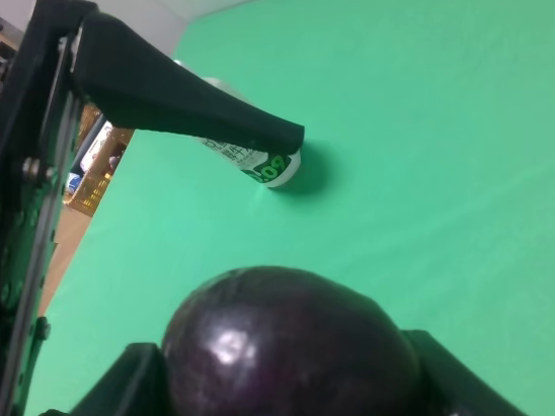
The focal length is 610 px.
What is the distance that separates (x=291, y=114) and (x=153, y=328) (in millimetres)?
250

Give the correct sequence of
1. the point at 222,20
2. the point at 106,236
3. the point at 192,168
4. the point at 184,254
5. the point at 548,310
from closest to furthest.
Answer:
the point at 548,310, the point at 184,254, the point at 192,168, the point at 106,236, the point at 222,20

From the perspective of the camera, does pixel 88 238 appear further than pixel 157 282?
Yes

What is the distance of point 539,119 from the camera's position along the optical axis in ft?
1.374

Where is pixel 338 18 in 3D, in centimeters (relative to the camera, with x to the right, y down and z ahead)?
(6.4, -19.8, 64.2)

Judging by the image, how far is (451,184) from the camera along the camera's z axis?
0.439 meters

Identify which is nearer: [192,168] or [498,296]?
[498,296]

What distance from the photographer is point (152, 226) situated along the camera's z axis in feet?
2.246

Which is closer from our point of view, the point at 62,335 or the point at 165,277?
the point at 165,277

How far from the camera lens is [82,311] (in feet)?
2.274

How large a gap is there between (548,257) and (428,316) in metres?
0.080

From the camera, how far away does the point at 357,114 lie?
1.784 feet

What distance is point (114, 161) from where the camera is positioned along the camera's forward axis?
1.268m

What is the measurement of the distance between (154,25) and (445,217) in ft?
2.239

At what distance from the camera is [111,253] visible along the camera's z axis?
71.5 centimetres

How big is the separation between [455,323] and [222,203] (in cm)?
29.4

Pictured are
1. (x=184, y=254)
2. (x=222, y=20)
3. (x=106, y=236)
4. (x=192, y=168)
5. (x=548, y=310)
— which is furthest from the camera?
(x=222, y=20)

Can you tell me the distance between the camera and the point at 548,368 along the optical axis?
106mm

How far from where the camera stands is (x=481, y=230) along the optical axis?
40.5 cm

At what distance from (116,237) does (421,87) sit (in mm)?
404

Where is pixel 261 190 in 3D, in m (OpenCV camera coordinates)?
(-0.015, -0.016, 0.581)

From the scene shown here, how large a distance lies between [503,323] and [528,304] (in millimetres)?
18

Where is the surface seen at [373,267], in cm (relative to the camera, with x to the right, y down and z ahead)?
(7.0, 4.4, 44.7)
